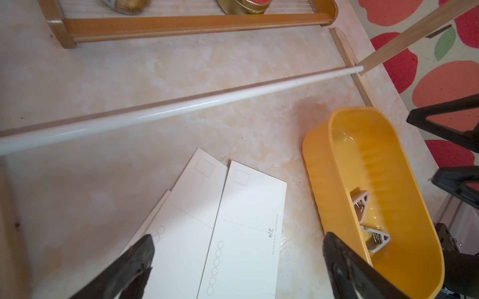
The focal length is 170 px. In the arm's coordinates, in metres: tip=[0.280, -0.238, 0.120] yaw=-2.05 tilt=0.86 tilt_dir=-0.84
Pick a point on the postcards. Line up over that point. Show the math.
Postcards: pixel (233, 220)
Where the gripper would land: (200, 223)
Error right in the picture ≈ 0.040 m
Error up in the picture ≈ 0.003 m
Picture right, in the arm's axes = (cos(yaw), sin(yaw)) = (cos(-2.05), sin(-2.05)) = (-0.461, -0.887)
Picture up, in the arm's axes = (-sin(yaw), cos(yaw)) = (0.887, -0.461)
Move = error right × picture right + error up × picture up = 0.040 × (-0.461, -0.887) + 0.003 × (0.887, -0.461) = (-0.016, -0.037) m
Goal = tip + move = (0.280, -0.238) + (-0.016, -0.037) = (0.264, -0.275) m
Length of the move = √((-0.016)² + (-0.037)²) = 0.040 m
Already lined up (within 0.02 m)? 0.040 ≥ 0.02, so no
